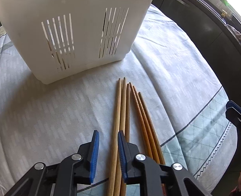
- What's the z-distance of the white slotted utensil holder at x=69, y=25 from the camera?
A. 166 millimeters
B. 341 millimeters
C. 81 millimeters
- C
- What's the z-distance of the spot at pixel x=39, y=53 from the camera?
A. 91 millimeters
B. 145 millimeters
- A
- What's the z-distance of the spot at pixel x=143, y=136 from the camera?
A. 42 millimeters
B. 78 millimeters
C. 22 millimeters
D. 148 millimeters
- D
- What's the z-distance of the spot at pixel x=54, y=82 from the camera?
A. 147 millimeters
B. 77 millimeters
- A
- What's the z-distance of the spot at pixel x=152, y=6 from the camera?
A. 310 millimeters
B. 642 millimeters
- A
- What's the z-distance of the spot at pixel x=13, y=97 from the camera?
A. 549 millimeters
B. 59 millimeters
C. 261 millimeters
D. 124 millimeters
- D
